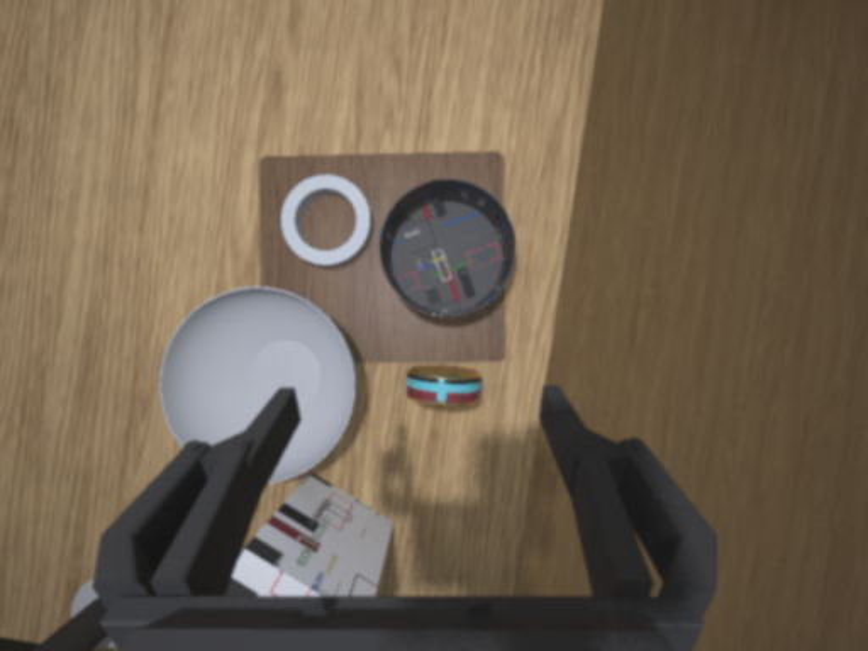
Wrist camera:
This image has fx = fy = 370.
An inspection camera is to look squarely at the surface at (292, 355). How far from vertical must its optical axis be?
0°
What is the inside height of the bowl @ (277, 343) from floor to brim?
73 millimetres
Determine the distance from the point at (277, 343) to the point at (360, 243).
167 millimetres
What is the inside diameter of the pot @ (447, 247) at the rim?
147 millimetres
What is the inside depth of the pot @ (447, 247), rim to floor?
59 millimetres
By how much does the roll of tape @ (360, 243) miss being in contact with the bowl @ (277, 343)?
52 millimetres
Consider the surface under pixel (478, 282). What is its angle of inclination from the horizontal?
0°
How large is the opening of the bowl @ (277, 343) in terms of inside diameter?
210 millimetres
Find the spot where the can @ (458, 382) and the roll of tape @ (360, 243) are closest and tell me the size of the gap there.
152 millimetres
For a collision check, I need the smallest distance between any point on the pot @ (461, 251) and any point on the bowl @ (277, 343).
73 millimetres
